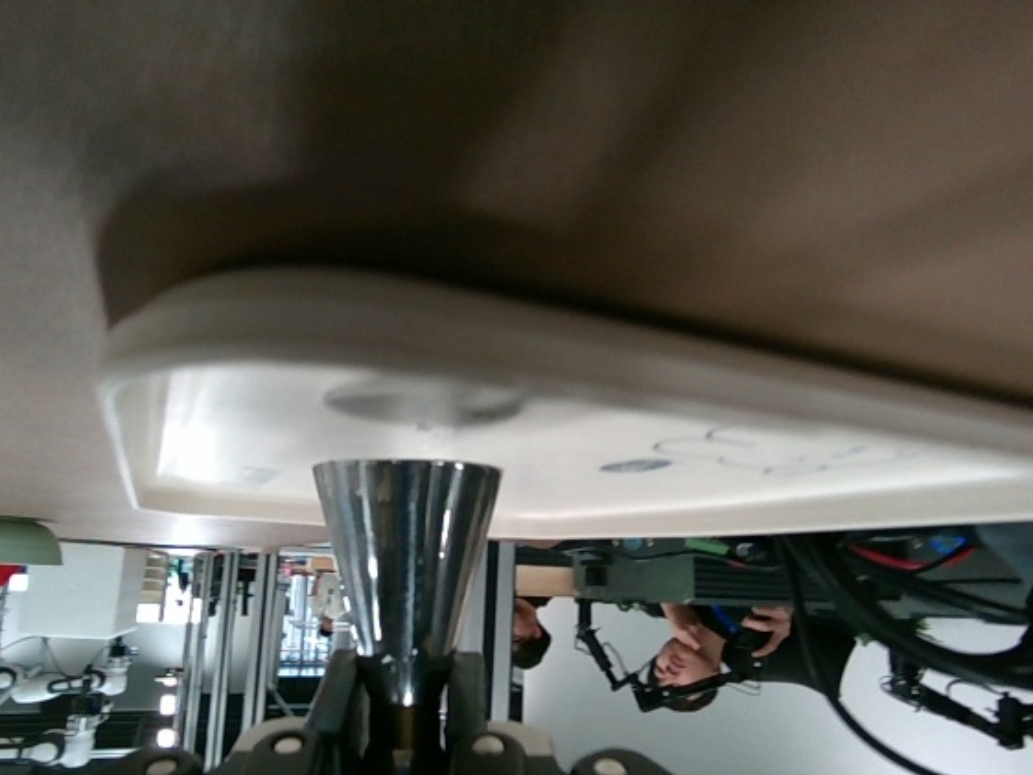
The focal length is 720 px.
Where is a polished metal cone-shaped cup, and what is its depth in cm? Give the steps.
Position in the image: (409, 520)
Endpoints: (407, 461), (407, 705)
Size in pixels = 705 − 461 = 244 px
True size ≈ 4.8 cm
Depth = focal length × true size ÷ size in pixels = 720 × 4.8 ÷ 244 = 14.2 cm
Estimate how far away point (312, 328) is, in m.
0.077
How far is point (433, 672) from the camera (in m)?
0.141
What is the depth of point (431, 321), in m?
0.081
